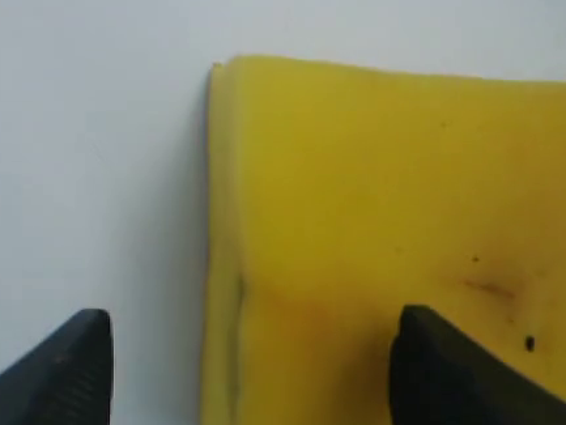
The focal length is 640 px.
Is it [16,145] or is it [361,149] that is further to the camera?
[16,145]

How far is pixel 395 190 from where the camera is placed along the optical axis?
0.126m

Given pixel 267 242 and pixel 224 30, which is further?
pixel 224 30

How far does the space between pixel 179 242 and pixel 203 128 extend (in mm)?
32

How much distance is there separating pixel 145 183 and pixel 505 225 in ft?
0.303

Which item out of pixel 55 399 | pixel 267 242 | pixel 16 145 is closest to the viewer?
pixel 55 399

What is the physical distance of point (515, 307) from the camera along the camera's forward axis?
0.133 m

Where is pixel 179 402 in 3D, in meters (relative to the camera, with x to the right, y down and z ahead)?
(-0.029, 0.053, 0.179)

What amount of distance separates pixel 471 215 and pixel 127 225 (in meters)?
0.091

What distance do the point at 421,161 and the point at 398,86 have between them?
15 millimetres

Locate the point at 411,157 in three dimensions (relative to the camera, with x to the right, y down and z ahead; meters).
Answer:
(0.025, -0.011, 0.127)

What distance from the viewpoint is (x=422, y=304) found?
0.421ft

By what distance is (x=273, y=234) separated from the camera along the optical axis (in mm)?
121

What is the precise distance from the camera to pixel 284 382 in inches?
4.80

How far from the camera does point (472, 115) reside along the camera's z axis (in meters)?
0.129

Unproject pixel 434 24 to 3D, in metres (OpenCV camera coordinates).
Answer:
(0.042, -0.053, 0.184)

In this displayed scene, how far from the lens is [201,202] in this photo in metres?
0.176

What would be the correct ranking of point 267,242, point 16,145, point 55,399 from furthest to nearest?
point 16,145 > point 267,242 > point 55,399

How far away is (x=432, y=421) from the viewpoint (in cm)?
10.3

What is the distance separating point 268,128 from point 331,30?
0.227 ft

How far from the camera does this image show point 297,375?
122 millimetres

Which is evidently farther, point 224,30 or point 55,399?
point 224,30
